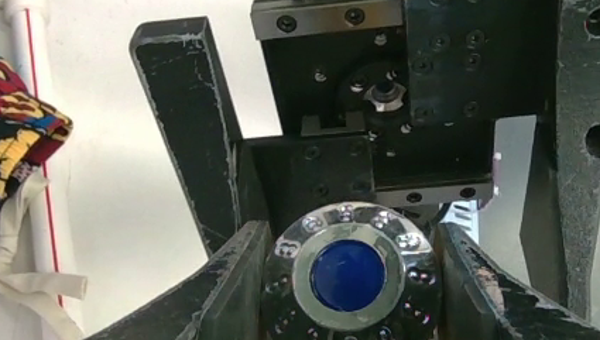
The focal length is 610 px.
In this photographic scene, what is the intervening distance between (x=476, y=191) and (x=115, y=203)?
33.8 centimetres

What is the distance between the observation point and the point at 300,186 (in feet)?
0.689

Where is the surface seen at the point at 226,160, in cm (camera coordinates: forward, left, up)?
(18.0, 2.1, 0.3)

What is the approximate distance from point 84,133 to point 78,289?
0.140m

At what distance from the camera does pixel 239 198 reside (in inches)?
7.29

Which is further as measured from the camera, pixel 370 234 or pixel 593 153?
pixel 593 153

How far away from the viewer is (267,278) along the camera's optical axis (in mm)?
128

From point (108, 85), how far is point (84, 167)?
7.9 centimetres

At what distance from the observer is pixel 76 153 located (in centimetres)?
49.4

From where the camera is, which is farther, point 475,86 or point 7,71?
point 7,71

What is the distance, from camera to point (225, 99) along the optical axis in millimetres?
179

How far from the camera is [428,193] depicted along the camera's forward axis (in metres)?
0.215

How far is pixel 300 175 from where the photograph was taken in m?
0.208

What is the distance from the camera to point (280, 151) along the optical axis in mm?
202

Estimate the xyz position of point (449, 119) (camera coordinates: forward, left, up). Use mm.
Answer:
(194, -49, 16)

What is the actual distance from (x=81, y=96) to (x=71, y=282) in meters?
0.168

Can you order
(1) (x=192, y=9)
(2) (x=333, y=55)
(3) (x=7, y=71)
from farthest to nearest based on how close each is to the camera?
(1) (x=192, y=9)
(3) (x=7, y=71)
(2) (x=333, y=55)

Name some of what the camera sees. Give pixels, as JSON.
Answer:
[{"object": "blue cap", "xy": [349, 284]}]
